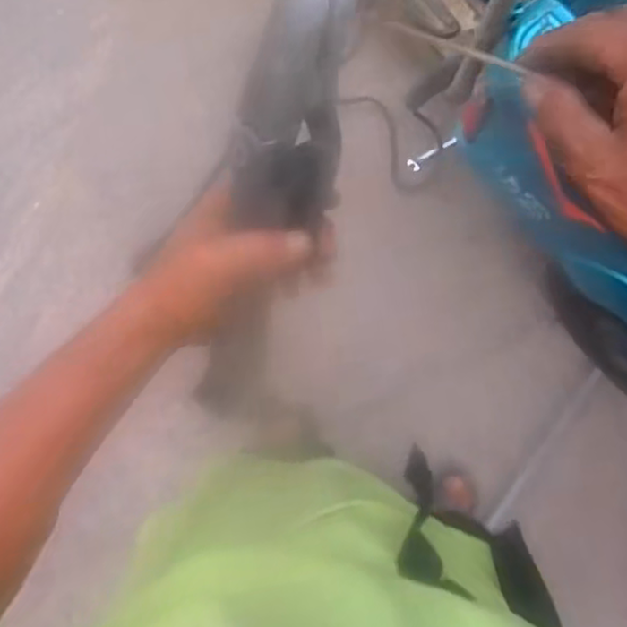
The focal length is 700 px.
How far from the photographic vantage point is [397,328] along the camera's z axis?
5.448ft

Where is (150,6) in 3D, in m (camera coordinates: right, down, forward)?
(-0.370, -0.711, 1.581)

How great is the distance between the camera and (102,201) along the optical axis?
1.56m

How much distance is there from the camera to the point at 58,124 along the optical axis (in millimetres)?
1575

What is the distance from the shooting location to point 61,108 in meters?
1.58

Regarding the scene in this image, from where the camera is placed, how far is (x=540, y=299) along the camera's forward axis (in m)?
1.44

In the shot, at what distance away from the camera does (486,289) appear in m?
1.50

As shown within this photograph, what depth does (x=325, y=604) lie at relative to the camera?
35.6 cm

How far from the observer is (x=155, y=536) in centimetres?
59.0

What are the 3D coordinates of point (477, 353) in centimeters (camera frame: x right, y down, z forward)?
(36.8, 8.1, 154.9)

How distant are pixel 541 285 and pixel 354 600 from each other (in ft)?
3.87

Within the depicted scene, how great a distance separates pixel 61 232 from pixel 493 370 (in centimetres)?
98.4

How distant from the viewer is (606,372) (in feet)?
4.65

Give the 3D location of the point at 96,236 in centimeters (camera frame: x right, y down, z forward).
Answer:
(-46.0, -17.6, 155.2)
